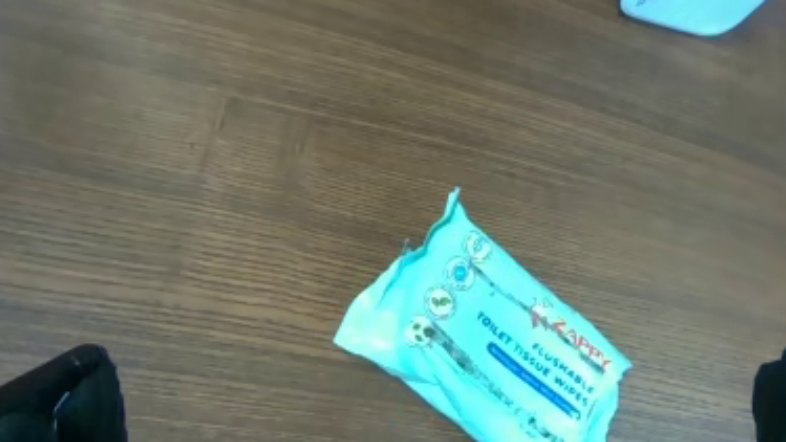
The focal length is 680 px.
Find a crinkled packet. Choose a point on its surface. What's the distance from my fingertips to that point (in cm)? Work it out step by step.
Where the fingertips would meet: at (444, 382), depth ≈ 9.5 cm
Crinkled packet: at (455, 319), depth ≈ 28.0 cm
Ahead = object depth - fingertip depth = 28.0 - 9.5 = 18.5 cm
Right of the fingertips ≈ 0.3 cm
Down from the fingertips ≈ 3.9 cm
Straight-line distance = √(ahead² + right² + down²) = √(18.5² + 0.3² + 3.9²) = 18.9 cm
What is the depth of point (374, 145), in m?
0.325
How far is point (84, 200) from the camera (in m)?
0.266
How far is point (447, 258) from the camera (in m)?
0.290
